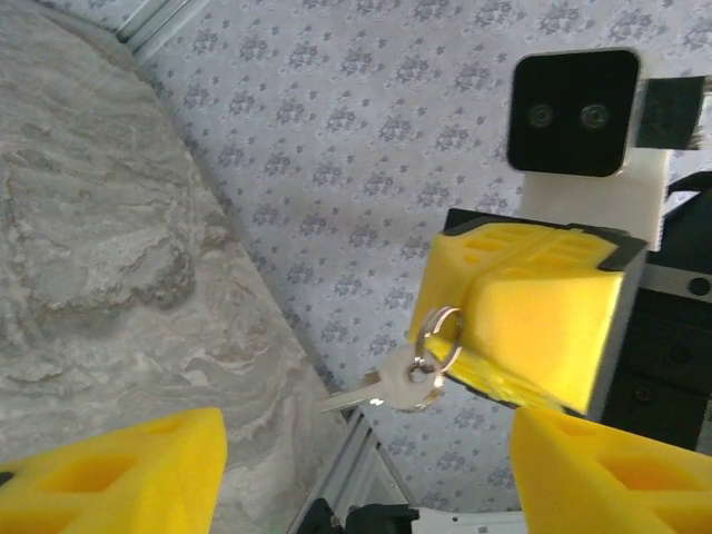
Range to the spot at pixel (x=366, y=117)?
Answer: 0.673 m.
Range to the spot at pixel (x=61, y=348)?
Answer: 0.372 m.
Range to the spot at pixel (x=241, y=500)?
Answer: 0.457 m.
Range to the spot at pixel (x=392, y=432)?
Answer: 0.762 m.
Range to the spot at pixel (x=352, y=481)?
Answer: 0.640 m.
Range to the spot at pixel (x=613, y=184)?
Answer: 0.160 m.
